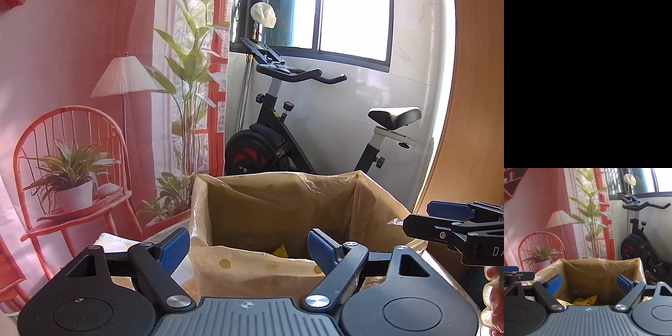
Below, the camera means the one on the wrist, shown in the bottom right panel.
Tell me the distance from the camera to the spot at pixel column 633, row 205. Give it in metres.
Answer:
Approximately 0.850 m.
At what distance from the camera does the spot at pixel column 572, row 251 appear in metres?
Answer:
Approximately 0.937 m.
What's the z-distance of the spot at pixel column 613, row 289 from the camera in metres?
Answer:
Approximately 0.351 m.
Depth estimate for the spot at pixel column 623, row 181, please. Give it in metres.
Answer:
Approximately 1.319 m.
How far away from the viewer does the spot at pixel column 641, row 202 sit in metres?
Answer:
Approximately 1.077 m.
More than 0.73 m between the camera and the spot at pixel column 592, row 255? Write 1 for yes and 0 for no.
Answer:
1
